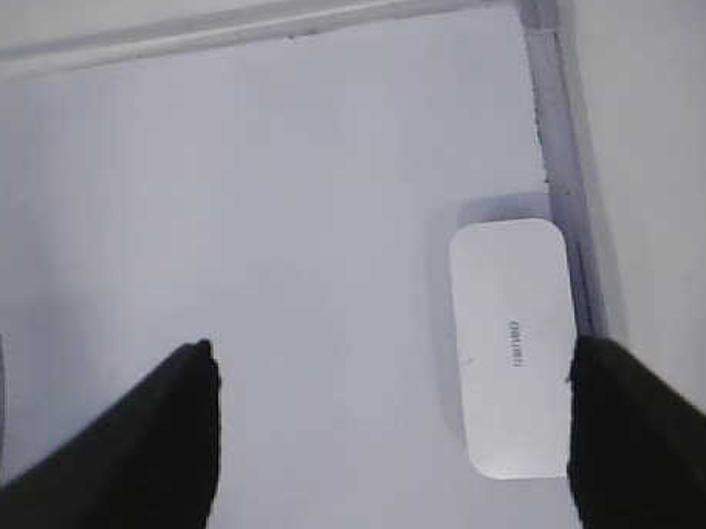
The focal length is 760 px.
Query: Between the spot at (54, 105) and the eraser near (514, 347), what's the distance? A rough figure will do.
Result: 14 in
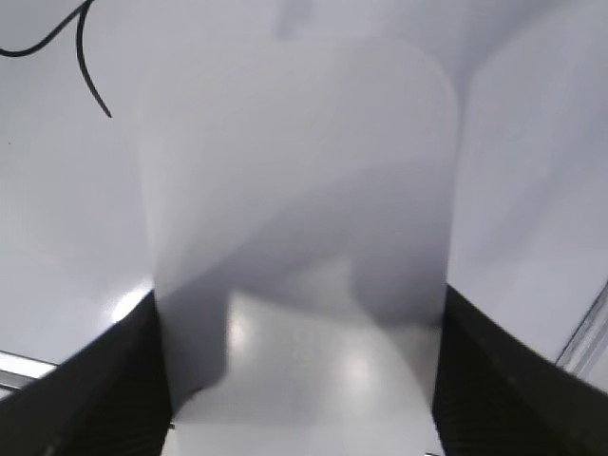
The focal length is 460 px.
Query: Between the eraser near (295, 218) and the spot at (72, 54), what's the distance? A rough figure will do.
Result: 5 in
